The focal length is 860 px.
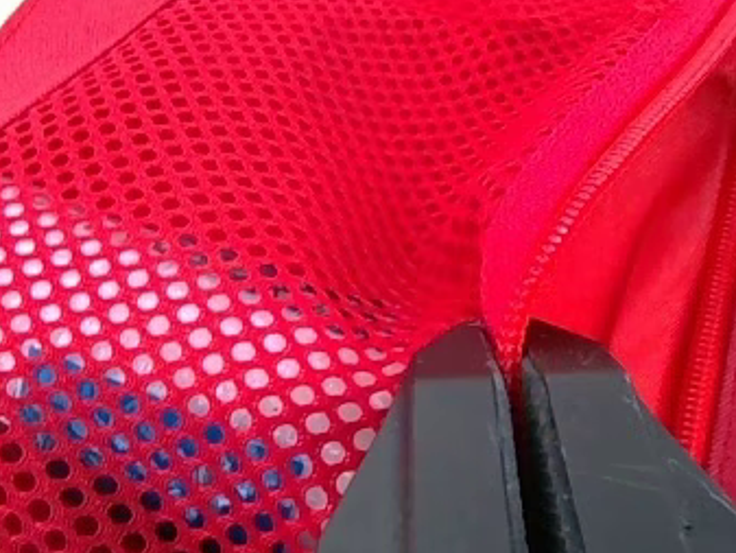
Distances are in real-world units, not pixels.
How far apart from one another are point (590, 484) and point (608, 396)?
0.034ft

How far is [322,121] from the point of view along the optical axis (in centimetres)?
14.3

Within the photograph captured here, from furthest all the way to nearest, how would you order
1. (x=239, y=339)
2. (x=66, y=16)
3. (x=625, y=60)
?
(x=66, y=16)
(x=625, y=60)
(x=239, y=339)

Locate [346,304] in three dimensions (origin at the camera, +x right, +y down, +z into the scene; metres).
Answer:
(-0.003, 0.004, 0.118)

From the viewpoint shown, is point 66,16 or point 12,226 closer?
point 12,226

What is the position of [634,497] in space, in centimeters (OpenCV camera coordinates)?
(1.9, 1.6, 6.2)

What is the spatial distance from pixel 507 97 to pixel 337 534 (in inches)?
4.03

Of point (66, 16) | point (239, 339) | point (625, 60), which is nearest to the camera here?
point (239, 339)

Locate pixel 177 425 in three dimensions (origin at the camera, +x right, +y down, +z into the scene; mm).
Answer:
(-23, 18, 107)

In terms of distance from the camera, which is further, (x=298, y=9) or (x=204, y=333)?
(x=298, y=9)

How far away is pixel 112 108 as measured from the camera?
0.14 meters

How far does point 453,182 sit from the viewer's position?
0.448 ft

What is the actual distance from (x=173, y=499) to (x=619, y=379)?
0.183 ft

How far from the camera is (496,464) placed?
0.07 m

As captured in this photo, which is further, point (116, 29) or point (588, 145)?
point (116, 29)

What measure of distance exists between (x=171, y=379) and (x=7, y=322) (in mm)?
23

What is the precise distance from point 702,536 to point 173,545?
0.06 m

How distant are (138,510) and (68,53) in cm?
9.2

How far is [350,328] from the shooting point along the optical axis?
0.374 ft

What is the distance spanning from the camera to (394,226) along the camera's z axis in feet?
0.43

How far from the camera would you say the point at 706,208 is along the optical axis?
0.454 feet

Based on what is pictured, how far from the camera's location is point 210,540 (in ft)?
0.33

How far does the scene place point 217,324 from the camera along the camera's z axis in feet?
0.37
